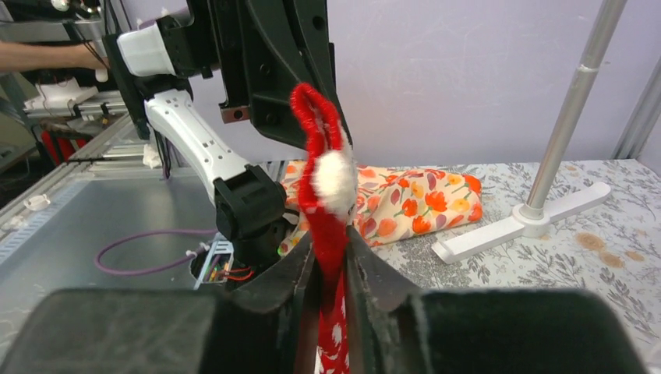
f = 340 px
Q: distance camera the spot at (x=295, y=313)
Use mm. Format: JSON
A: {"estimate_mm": 66}
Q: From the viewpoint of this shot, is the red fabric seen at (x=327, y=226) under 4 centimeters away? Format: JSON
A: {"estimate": false}
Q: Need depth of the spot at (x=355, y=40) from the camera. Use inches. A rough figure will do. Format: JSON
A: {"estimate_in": 25}
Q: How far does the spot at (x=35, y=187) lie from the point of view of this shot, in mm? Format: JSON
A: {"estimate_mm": 727}
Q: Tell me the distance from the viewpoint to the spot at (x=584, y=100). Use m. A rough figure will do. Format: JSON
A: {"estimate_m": 0.42}
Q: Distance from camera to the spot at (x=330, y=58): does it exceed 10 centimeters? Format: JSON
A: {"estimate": true}
